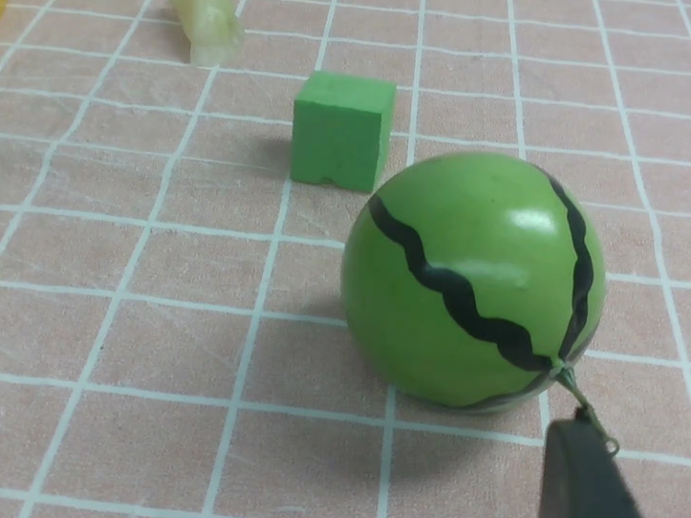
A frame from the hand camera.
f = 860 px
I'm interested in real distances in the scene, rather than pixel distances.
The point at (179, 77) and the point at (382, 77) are 9.9 cm apart.
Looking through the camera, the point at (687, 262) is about 33.8 cm away.
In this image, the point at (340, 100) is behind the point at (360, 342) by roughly 7.5 cm.
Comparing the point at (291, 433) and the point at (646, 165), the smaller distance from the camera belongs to the point at (291, 433).
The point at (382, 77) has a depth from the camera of 42.4 cm.
